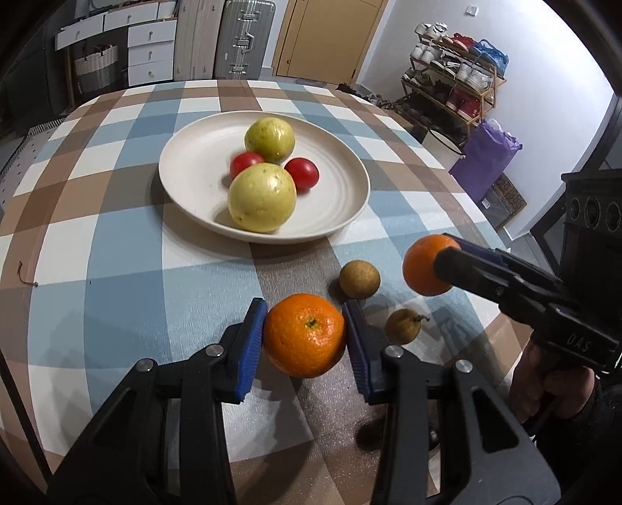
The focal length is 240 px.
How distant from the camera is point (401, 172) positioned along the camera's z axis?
0.313 m

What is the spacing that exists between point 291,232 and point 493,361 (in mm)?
240

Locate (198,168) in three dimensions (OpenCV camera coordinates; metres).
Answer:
(-0.100, -0.071, 0.203)

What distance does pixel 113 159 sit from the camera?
18.9 cm

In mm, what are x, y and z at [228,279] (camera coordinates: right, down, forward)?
(-51, 24, 153)

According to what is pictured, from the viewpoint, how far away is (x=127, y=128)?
0.228 m

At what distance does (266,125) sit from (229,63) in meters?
1.630

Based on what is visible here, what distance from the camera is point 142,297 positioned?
12.6 cm

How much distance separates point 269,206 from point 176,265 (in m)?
0.076

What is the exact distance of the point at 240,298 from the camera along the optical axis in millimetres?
148

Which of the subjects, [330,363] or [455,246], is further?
[455,246]

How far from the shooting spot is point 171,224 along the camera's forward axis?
0.542 feet

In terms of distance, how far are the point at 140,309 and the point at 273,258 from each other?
10.1cm

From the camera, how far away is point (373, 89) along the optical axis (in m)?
1.992

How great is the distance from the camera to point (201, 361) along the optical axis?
0.070 metres

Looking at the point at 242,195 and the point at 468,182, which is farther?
the point at 468,182

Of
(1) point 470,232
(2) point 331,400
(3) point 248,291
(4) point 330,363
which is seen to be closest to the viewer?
(4) point 330,363

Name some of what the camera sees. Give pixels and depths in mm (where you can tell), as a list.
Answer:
- plate (338, 217)
- table (116, 272): 128 mm
